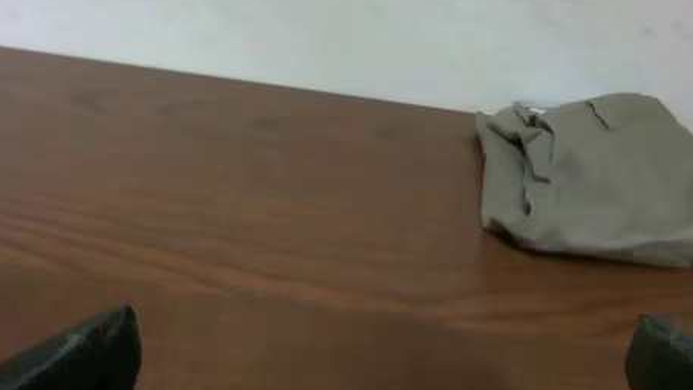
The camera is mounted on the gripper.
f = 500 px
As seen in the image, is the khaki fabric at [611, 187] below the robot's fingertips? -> no
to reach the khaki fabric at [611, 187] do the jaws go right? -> yes
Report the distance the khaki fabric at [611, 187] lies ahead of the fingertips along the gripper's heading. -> 12 inches
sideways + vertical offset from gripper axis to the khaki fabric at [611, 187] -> right by 8 inches, down by 5 inches
